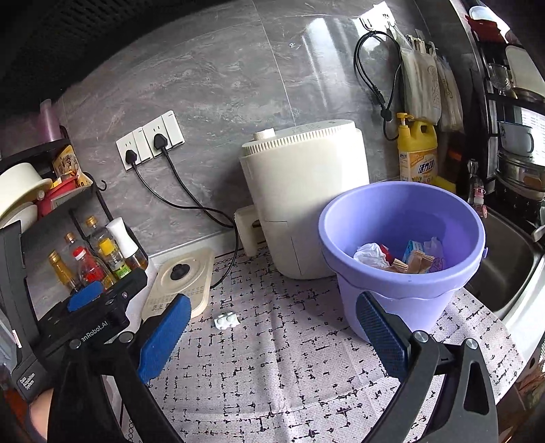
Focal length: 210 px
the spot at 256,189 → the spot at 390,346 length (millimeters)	282
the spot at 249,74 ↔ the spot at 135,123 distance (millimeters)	296
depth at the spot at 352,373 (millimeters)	213
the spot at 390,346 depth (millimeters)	68
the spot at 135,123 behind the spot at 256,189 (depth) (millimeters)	62
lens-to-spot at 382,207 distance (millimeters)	278
